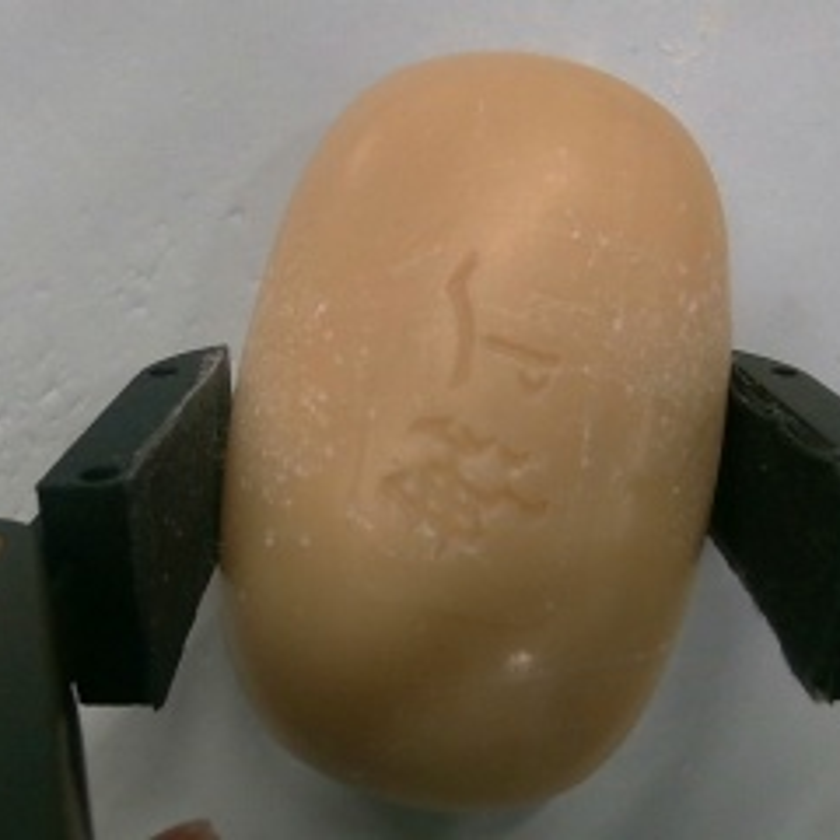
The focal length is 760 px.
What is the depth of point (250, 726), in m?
0.107
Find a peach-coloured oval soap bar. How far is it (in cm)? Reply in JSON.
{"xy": [481, 390], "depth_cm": 7.3}
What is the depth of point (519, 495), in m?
0.073
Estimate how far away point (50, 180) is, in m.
0.113
